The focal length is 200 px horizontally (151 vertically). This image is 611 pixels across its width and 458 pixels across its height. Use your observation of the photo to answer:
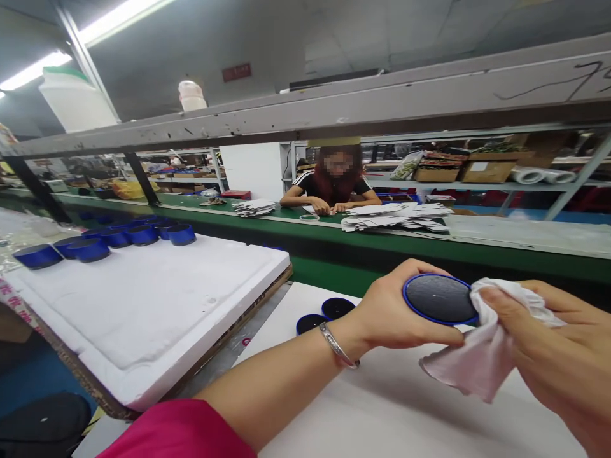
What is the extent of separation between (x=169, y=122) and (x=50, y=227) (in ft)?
3.568

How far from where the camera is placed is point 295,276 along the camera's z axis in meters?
0.691

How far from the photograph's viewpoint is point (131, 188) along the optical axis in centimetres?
134.5

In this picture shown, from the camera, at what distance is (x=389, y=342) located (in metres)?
0.187

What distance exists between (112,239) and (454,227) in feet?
3.597

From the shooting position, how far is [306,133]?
2.083ft

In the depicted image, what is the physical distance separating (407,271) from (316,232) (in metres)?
0.580

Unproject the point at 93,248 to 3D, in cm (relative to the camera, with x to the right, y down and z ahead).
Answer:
(-46.5, 5.7, 38.4)

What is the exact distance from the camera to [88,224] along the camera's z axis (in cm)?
87.3

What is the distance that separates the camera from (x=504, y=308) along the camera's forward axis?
178mm

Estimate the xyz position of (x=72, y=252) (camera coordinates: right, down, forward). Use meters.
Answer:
(-0.503, 0.068, 0.372)

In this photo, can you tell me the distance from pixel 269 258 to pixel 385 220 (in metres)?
0.538

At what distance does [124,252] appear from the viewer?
1.419 ft

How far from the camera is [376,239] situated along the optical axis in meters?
0.736

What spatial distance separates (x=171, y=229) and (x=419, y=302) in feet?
1.619

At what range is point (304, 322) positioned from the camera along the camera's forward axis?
30.9 cm

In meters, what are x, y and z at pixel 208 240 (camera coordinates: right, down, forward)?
(-0.249, 0.038, 0.486)
